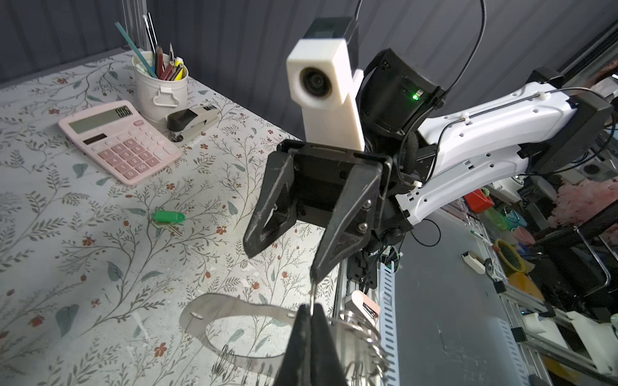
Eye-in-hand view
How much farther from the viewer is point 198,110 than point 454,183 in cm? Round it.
12

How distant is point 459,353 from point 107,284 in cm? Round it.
65

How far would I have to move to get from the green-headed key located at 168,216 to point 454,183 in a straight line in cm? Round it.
50

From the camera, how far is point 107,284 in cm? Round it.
30

